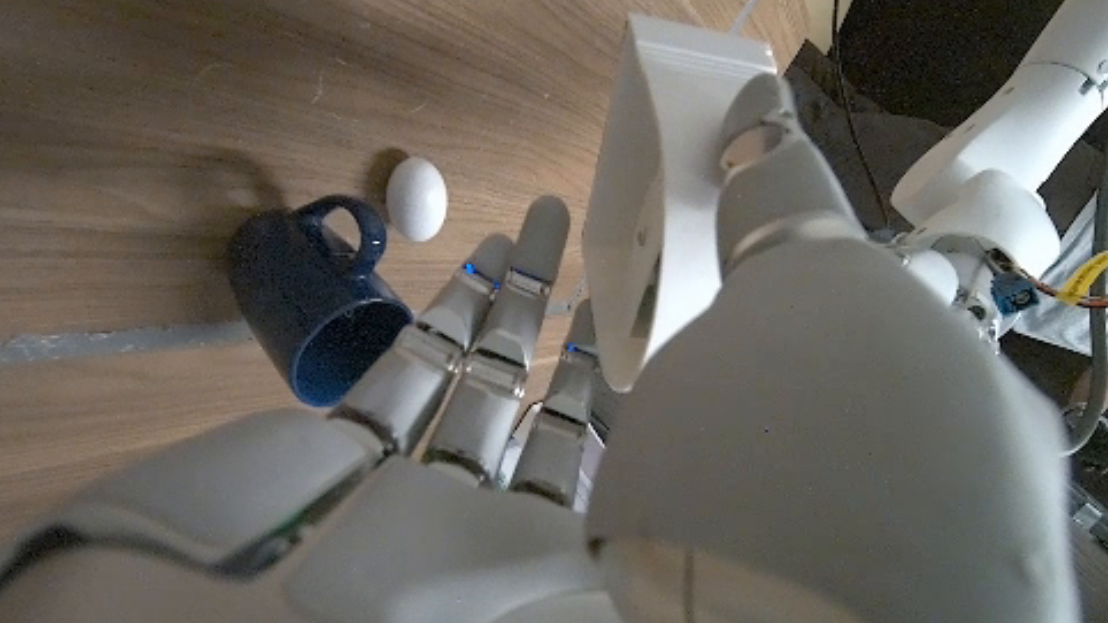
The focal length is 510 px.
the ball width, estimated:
43 mm
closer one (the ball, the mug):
the mug
